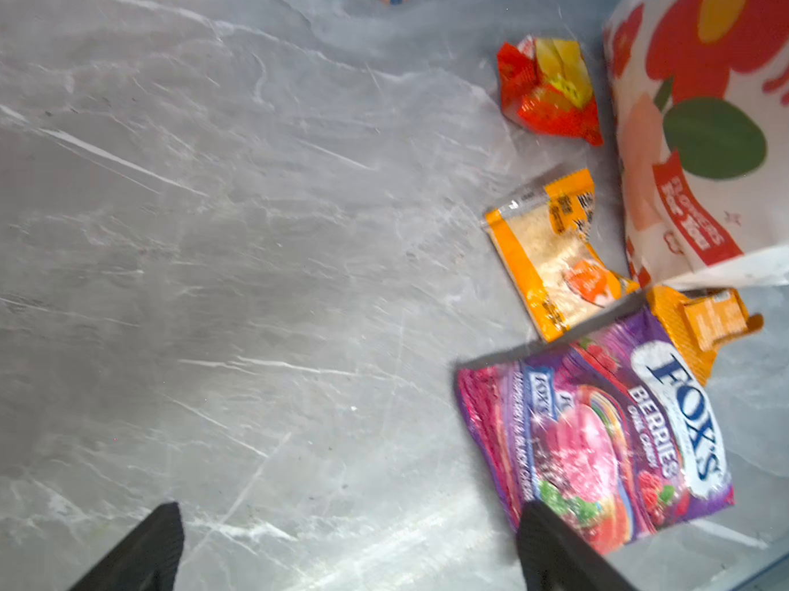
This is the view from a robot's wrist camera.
gripper opening for the red packet at (548, 93): 6.7 cm
depth at the worktop at (112, 265): 27.6 cm
nearer to lens (the small orange packet at (704, 323) / the paper bag at (768, 146)): the paper bag
